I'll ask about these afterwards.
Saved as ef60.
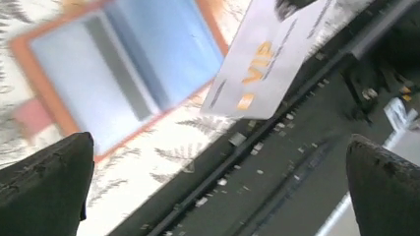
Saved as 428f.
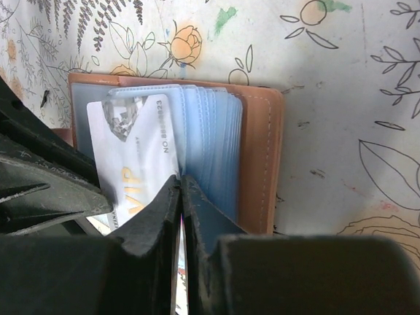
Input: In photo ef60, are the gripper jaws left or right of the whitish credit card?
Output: left
